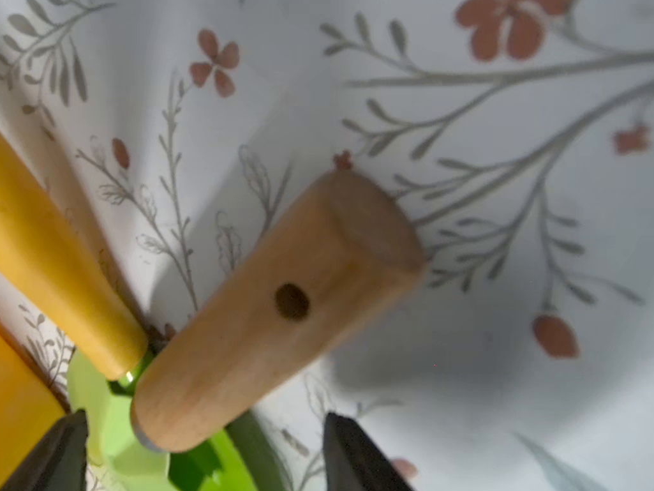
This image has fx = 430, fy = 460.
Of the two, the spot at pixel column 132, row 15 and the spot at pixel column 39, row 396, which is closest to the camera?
The spot at pixel column 132, row 15

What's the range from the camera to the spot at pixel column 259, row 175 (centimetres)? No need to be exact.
9 cm

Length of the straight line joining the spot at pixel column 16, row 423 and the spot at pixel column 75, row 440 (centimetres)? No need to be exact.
11 cm

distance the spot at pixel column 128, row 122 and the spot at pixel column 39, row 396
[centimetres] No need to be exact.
14 cm

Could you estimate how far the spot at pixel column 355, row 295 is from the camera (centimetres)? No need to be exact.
7 cm

